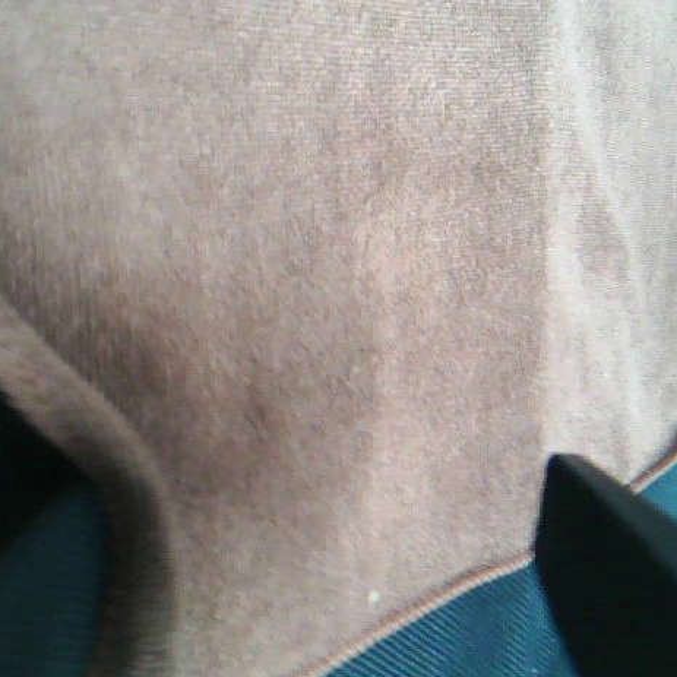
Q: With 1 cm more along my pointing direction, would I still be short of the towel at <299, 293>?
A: Yes
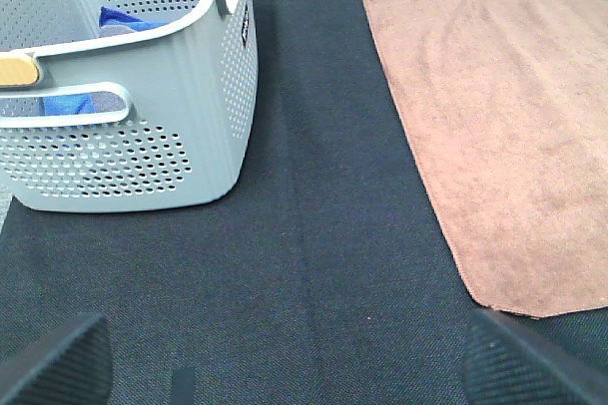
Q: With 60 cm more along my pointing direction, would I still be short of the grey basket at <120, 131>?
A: No
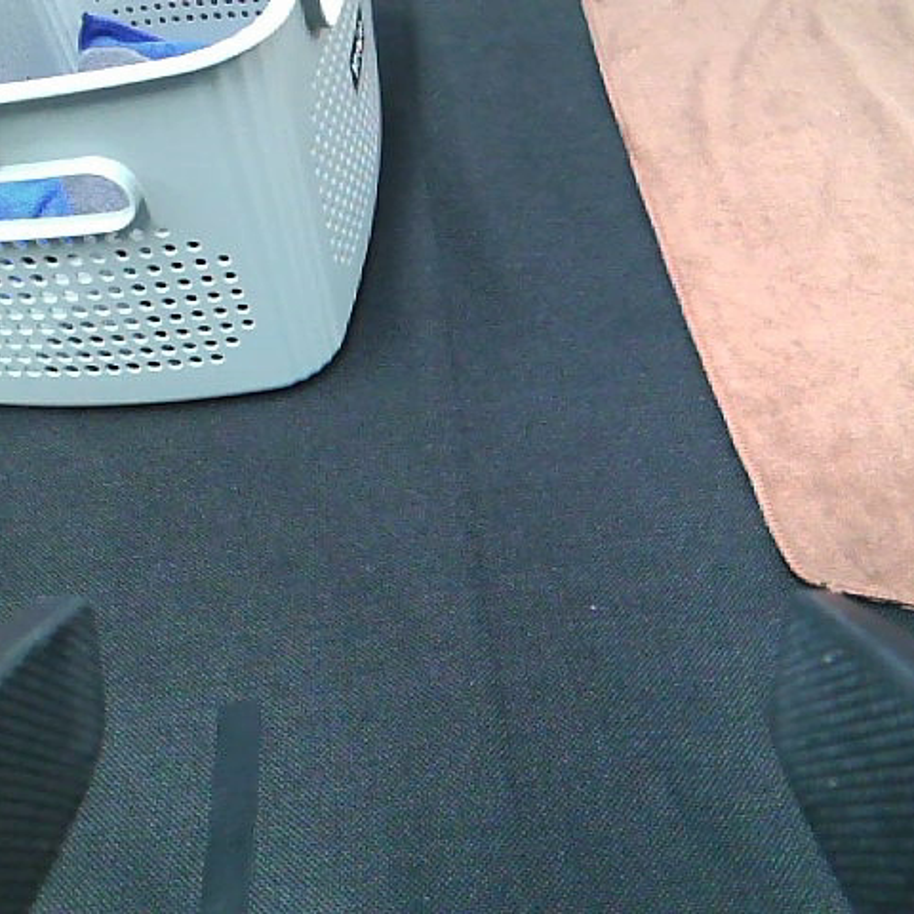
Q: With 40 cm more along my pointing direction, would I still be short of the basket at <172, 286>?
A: No
